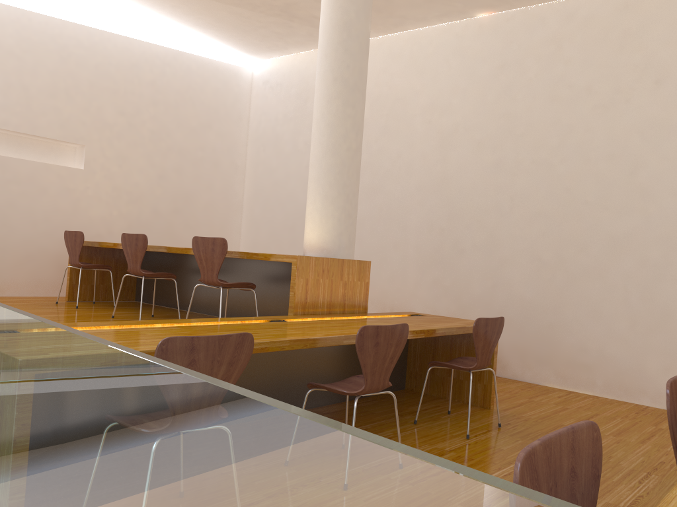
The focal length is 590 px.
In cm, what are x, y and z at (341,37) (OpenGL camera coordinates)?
(2, 173, -469)

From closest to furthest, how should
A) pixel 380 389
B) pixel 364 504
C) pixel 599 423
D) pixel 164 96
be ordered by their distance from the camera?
pixel 364 504 < pixel 380 389 < pixel 599 423 < pixel 164 96

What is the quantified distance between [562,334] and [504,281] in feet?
2.30

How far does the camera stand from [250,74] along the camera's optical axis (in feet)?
26.3

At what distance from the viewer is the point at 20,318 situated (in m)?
1.52

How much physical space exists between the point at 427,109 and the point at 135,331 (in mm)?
4461

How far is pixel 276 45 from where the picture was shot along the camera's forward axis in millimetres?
7262

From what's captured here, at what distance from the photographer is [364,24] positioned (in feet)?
15.6

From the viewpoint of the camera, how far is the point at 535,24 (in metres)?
5.42

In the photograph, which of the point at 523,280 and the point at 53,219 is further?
the point at 53,219

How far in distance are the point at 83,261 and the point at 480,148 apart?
4.08 m

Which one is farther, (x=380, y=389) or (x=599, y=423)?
(x=599, y=423)

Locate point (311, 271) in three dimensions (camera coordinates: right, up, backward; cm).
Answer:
(-17, -12, -381)

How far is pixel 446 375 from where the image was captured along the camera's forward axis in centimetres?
436

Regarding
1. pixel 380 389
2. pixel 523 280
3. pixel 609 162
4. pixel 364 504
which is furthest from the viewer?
pixel 523 280

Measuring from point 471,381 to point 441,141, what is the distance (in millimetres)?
3230

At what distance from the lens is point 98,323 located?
264 centimetres

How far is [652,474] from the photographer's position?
2.98 metres

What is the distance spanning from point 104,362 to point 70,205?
224 inches

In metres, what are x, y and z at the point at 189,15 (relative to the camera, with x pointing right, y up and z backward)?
(-1.67, 2.67, -6.56)

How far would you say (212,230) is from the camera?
766cm

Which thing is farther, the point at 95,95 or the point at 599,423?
the point at 95,95

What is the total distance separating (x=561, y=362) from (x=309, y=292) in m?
2.58
